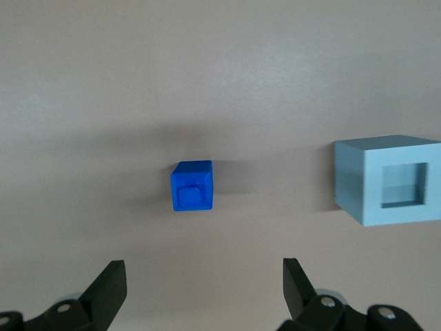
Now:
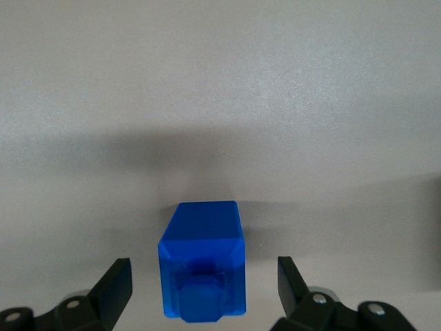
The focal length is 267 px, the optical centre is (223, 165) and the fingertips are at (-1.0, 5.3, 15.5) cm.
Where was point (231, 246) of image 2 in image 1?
[204, 175]
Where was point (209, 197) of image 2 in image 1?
[197, 158]
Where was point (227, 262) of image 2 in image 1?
[202, 181]
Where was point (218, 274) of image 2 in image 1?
[198, 187]
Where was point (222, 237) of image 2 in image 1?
[201, 172]
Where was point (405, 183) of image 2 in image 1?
[306, 149]
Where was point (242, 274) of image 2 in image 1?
[210, 188]
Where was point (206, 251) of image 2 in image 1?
[192, 177]
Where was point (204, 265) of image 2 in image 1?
[192, 183]
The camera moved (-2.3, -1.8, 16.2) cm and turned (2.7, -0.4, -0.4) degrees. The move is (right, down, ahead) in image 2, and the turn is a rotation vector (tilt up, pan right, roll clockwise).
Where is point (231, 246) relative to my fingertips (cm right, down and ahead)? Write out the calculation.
In image 1: (204, 175)
Lens distortion: small
Without the rotation = (204, 175) rotated by (-2.7, 0.4, 0.4) degrees = (206, 187)
Parallax in y = 187 − 246 = -59 px
Pixels from centre = 187 − 165 = 22 px
Depth = (focal length × move down − pixels from centre × move ahead) ÷ parallax = (267 × (-1.8) − 22 × 16.2) ÷ (-59) = (-480.6 − 356.4) ÷ (-59) = -837 ÷ (-59) = 14.2 cm
Right of the camera = (x − centre x) × depth ÷ focal length = (231 − 223) × 14.2 ÷ 267 = 0.4 cm
Down from the camera = (y − centre y) × depth ÷ focal length = (246 − 165) × 14.2 ÷ 267 = 4.3 cm
From the fingertips = (right, down, depth) − fingertips = (0.4, 4.3, 14.2) − (-1.0, 5.3, 15.5) = (1.4, -1.0, -1.3) cm
Would the fingertips close on that exact spot? maybe
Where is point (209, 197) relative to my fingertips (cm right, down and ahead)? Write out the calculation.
In image 1: (197, 158)
Lens distortion: small
Without the rotation = (197, 158) rotated by (-2.7, 0.4, 0.4) degrees = (199, 170)
Parallax in y = 170 − 197 = -27 px
Pixels from centre = 170 − 165 = 5 px
Depth = (focal length × move down − pixels from centre × move ahead) ÷ parallax = (267 × (-1.8) − 5 × 16.2) ÷ (-27) = (-480.6 − 81) ÷ (-27) = -561.6 ÷ (-27) = 20.8 cm
Right of the camera = (x − centre x) × depth ÷ focal length = (209 − 223) × 20.8 ÷ 267 = -1.1 cm
Down from the camera = (y − centre y) × depth ÷ focal length = (197 − 165) × 20.8 ÷ 267 = 2.5 cm
From the fingertips = (right, down, depth) − fingertips = (-1.1, 2.5, 20.8) − (-1.0, 5.3, 15.5) = (-0.1, -2.8, 5.3) cm
Would the fingertips close on that exact spot? no
